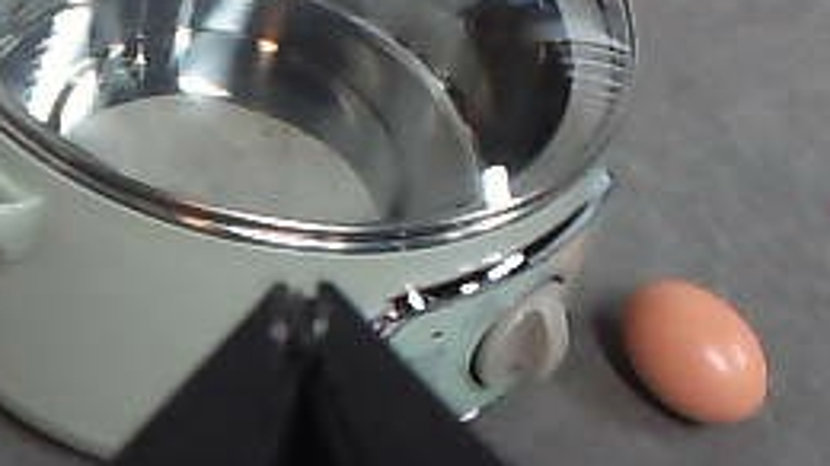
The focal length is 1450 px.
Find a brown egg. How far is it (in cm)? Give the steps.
Position in the image: (694, 349)
Opposite edges: (655, 392), (737, 311)
Apparent size = √((737 - 655)² + (392 - 311)²) = 115 px
Physical size ≈ 4.3 cm
Distance = focal length · physical size / apparent size = 1450 · 4.3 / 115 = 54.2 cm
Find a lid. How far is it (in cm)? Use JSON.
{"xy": [272, 4], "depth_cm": 56.3}
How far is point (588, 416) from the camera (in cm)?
52.9
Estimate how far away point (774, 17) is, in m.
0.744
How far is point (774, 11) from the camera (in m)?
0.746
